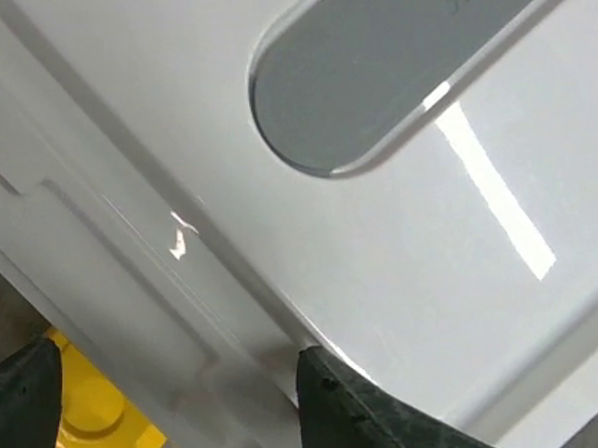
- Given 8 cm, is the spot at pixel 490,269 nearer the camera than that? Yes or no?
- no
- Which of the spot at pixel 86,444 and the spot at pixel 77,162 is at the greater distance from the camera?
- the spot at pixel 86,444
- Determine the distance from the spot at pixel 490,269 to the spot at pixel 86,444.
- 13.6 cm
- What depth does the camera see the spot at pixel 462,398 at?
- 16.3 cm
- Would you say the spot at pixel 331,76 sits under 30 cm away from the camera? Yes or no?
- yes
